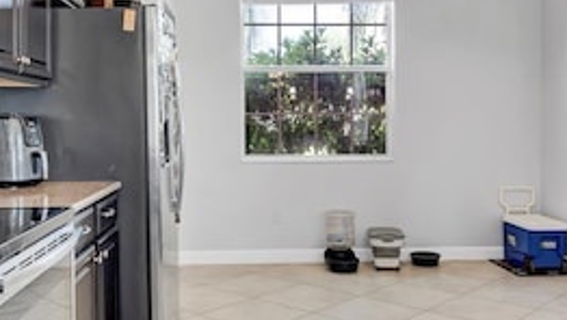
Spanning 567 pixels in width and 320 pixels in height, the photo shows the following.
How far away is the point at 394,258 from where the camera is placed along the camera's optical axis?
16.7 feet

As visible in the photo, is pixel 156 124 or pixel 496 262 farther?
pixel 496 262

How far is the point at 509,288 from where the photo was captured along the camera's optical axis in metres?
4.56

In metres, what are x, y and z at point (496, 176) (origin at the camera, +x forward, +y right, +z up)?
(5.41, 1.86, -0.13)

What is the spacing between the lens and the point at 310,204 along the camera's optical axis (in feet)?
17.4

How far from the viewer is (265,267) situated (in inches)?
204

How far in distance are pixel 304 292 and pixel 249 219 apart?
3.46 feet

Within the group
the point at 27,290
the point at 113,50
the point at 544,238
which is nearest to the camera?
the point at 27,290

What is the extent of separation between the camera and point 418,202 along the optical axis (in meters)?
5.39

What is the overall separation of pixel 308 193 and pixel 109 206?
8.54 ft

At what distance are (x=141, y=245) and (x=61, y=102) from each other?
809 millimetres

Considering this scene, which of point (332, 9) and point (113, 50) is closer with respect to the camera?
point (113, 50)

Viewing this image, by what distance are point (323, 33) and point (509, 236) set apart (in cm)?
233

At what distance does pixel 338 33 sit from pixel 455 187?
1.69 m

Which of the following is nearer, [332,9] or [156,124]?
[156,124]

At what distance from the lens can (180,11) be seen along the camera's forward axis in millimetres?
5063

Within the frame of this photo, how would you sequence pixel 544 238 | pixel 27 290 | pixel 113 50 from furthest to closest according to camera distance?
pixel 544 238 → pixel 113 50 → pixel 27 290

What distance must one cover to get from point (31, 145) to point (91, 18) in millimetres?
685

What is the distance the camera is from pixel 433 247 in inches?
213

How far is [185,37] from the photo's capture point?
509cm

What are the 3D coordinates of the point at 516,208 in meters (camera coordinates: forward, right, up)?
(5.39, 2.01, -0.41)

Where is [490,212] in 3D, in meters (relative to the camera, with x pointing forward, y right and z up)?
(5.42, 1.80, -0.45)

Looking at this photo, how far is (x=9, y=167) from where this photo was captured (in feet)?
8.97
